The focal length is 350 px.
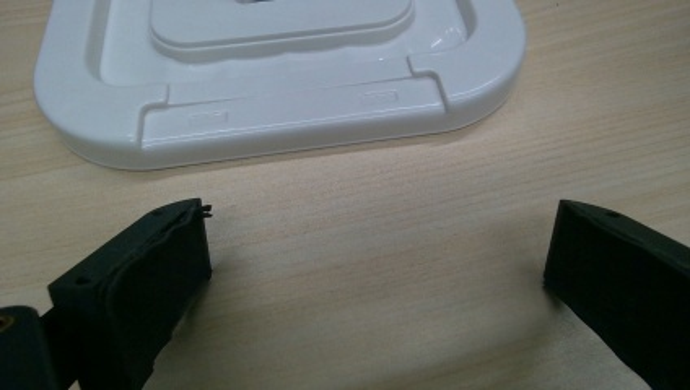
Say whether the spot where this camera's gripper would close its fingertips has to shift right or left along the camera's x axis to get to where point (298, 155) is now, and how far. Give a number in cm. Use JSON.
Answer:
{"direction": "left", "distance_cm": 2.5}

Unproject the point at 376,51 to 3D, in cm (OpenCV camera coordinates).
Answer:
(1.2, -5.3, 13.0)

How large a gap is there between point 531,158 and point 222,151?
10.1 centimetres

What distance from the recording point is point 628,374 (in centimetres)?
8.8

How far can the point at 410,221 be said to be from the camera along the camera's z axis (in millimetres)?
106

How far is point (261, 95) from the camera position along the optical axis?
11.5 cm

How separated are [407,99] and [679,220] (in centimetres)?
9.0

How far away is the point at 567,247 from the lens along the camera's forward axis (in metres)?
0.080

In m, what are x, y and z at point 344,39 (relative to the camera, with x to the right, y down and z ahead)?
(0.000, -0.057, 0.128)

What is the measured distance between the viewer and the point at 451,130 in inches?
4.74

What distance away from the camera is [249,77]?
0.395 ft

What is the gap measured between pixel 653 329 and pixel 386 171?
0.074 metres

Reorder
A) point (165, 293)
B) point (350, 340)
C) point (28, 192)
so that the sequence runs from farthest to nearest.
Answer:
point (28, 192), point (350, 340), point (165, 293)

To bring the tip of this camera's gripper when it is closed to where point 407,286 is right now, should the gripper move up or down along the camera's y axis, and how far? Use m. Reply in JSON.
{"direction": "down", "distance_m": 0.018}

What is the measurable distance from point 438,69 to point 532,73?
0.138 feet

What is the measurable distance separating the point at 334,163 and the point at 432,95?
3.9cm

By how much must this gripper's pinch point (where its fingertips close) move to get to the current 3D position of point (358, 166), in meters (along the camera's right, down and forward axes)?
(-0.005, -0.017, 0.002)

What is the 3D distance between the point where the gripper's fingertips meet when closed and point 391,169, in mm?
17

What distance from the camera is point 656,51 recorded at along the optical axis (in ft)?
0.450

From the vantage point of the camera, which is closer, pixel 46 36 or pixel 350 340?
pixel 350 340

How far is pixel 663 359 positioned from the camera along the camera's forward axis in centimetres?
6.3

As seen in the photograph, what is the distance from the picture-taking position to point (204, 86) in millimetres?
118

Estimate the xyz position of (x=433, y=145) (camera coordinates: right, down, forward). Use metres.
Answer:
(0.030, -0.017, 0.119)

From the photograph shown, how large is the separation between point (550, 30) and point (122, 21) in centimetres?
17.1

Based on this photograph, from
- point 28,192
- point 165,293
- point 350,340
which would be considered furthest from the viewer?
point 28,192

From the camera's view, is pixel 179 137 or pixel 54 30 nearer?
pixel 179 137
